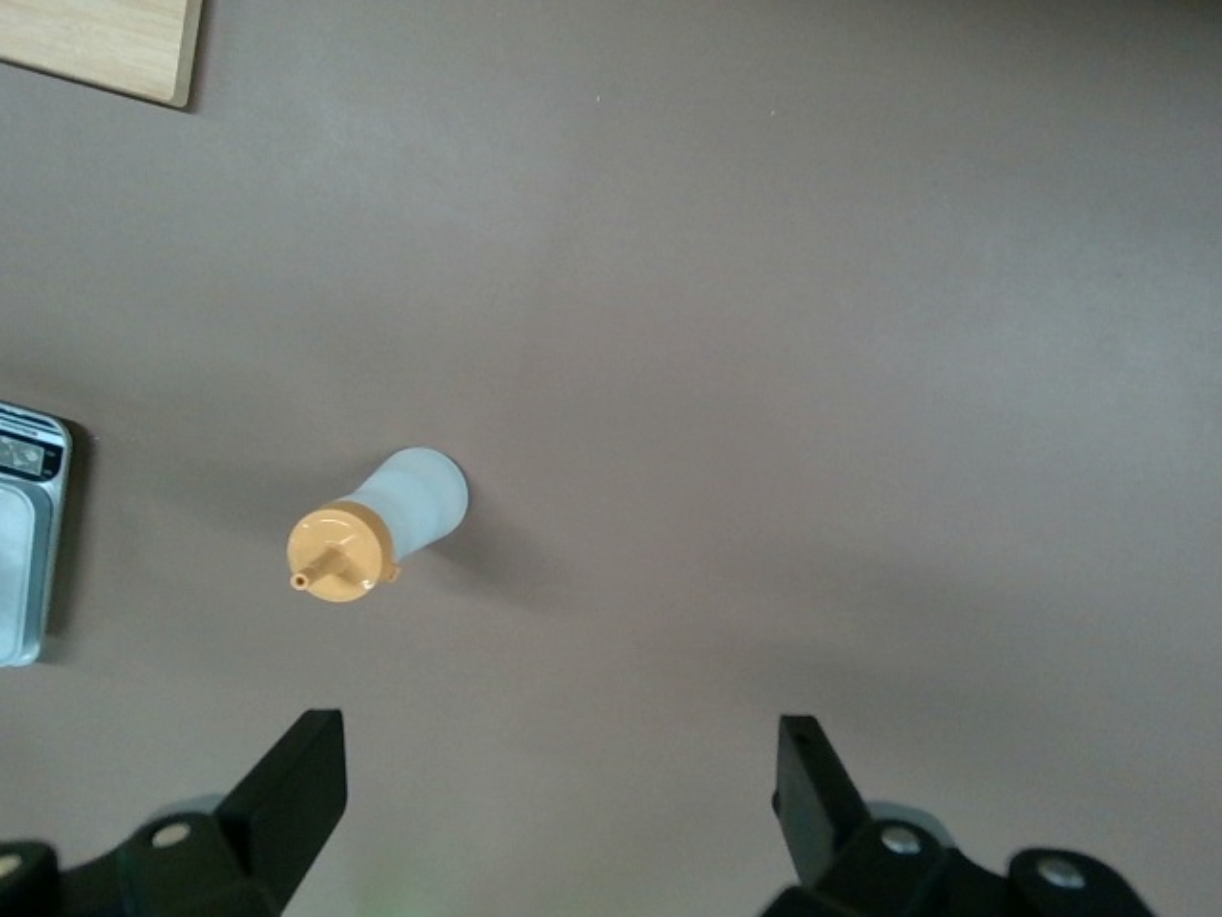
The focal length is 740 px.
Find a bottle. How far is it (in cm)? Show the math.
Location: (350, 545)
Endpoints: (351, 493), (400, 562)
Size in pixels = √((400 - 351)² + (562 - 493)²) = 85 px
Actual size ≈ 4.8 cm
Depth = focal length · actual size / size in pixels = 740 · 4.8 / 85 = 41.8 cm
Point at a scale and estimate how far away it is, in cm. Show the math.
Location: (35, 444)
Endpoints: (35, 413), (35, 658)
Size in pixels = 658 - 413 = 245 px
Actual size ≈ 19.2 cm
Depth = focal length · actual size / size in pixels = 740 · 19.2 / 245 = 58.0 cm
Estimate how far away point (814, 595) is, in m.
0.56
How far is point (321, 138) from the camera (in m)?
0.51
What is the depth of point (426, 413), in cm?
54.4
